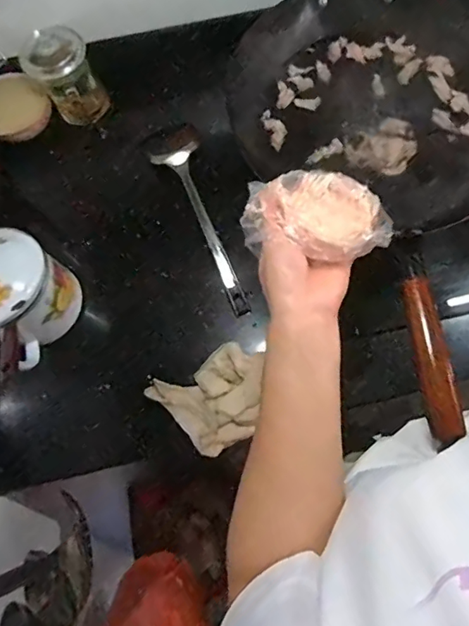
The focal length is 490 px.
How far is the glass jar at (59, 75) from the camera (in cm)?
70.5
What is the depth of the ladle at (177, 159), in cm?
69.9
